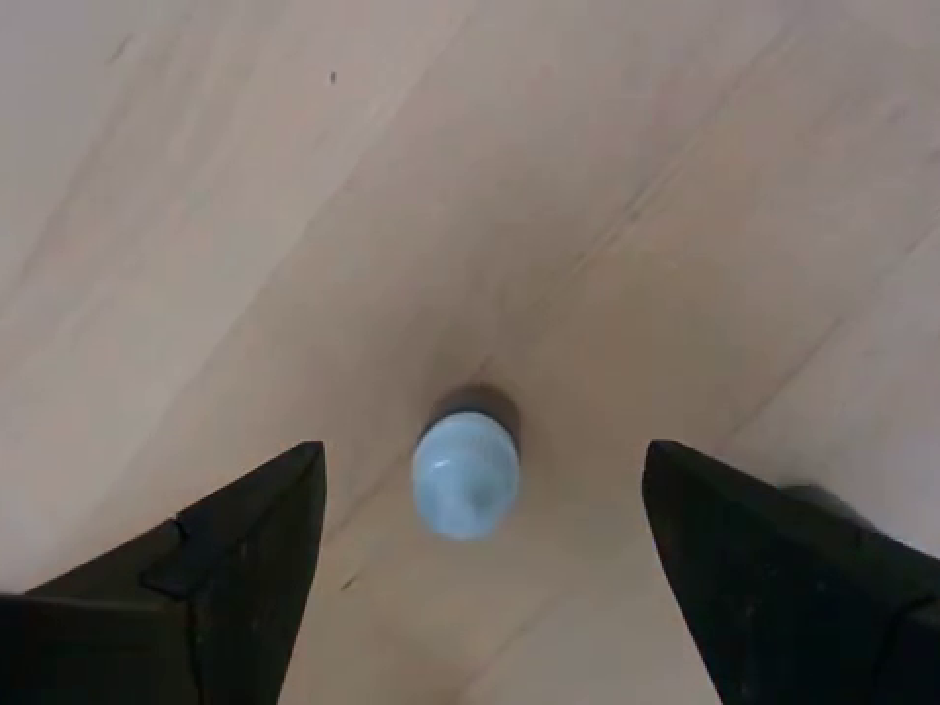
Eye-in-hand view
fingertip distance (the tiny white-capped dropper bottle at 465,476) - 0.3 centimeters.
